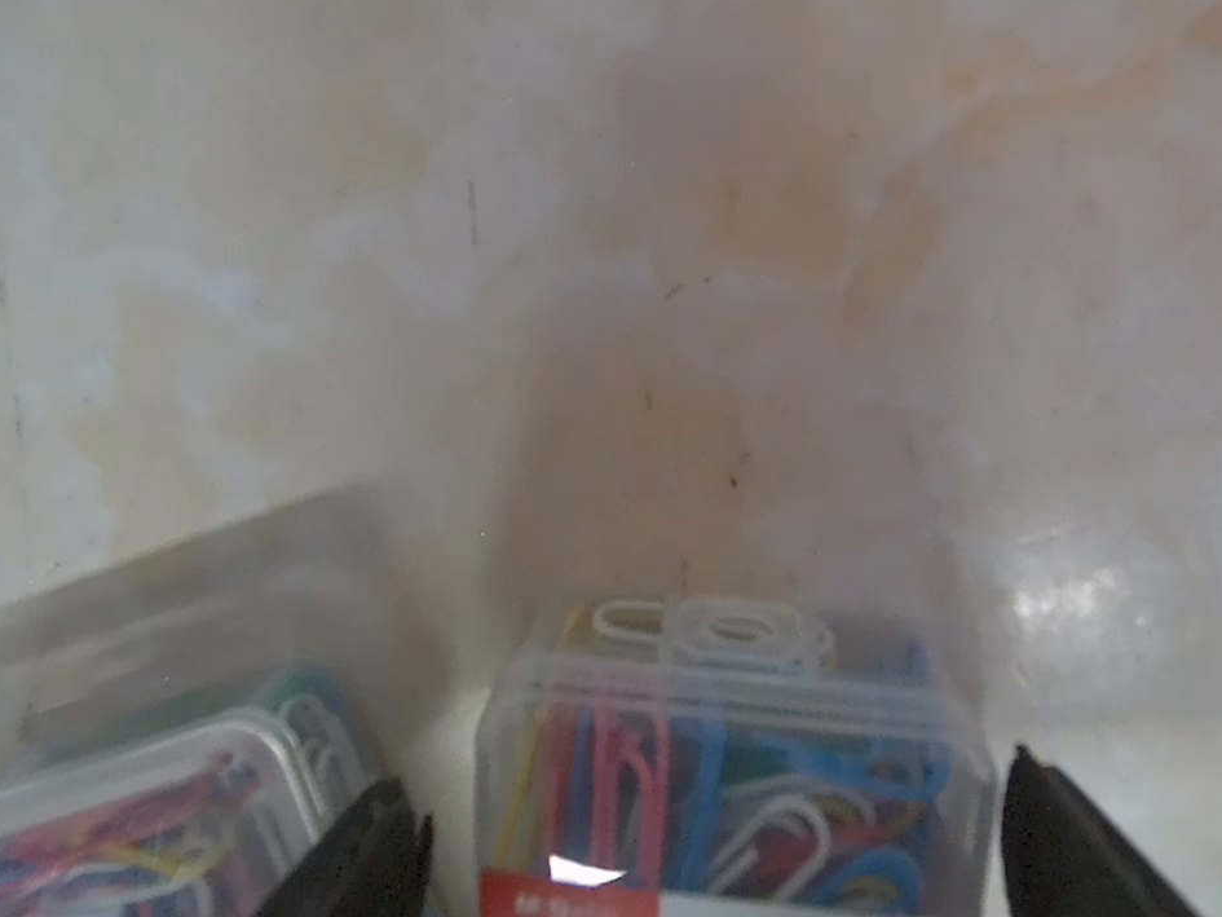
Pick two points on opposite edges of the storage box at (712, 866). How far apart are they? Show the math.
True span ≈ 4.9 cm
Edge pixels: (481, 864), (984, 870)
Span in pixels = √((984 - 481)² + (870 - 864)²) = 503 px
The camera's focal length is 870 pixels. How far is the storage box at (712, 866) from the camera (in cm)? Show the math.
Distance from the camera = focal length · true span / span in pixels = 870 · 4.9 / 503 = 8.5 cm
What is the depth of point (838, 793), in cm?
8.3
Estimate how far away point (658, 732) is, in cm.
8.5
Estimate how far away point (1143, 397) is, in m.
0.100
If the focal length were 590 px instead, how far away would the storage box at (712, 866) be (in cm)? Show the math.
Distance from the camera = focal length · true span / span in pixels = 590 · 4.9 / 503 = 5.7 cm
